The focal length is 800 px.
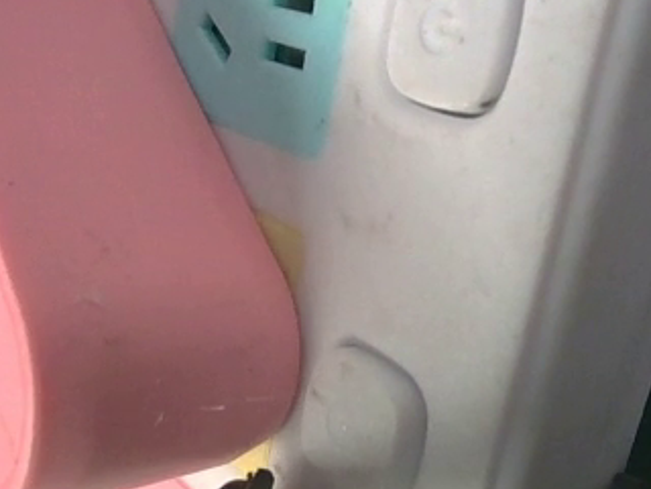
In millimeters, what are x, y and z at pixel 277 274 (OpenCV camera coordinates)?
(-5, 3, 93)

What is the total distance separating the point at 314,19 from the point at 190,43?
0.083 feet

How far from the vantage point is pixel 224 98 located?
10.2 centimetres

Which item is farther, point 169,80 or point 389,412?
point 169,80

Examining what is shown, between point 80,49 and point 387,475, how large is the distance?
0.061 meters

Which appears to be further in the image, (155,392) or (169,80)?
(169,80)

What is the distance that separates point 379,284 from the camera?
83mm

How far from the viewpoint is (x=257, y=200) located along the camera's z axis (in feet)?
0.322

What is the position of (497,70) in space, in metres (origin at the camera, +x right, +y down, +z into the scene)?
(0.015, -0.016, 0.070)

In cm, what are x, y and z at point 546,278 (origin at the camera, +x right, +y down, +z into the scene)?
(1.9, 0.3, 6.9)

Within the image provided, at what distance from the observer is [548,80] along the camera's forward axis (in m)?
0.067

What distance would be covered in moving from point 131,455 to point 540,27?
5.7 cm

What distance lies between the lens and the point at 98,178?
88 millimetres

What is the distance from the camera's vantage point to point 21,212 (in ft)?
0.265

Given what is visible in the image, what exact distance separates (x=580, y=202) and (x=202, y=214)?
4.3 cm

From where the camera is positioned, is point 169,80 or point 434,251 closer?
point 434,251

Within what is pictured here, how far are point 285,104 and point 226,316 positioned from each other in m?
0.025

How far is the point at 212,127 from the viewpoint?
0.342 ft

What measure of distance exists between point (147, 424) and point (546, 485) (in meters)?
0.040

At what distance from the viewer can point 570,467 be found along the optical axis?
0.078 m

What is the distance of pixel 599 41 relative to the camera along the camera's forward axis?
0.063m
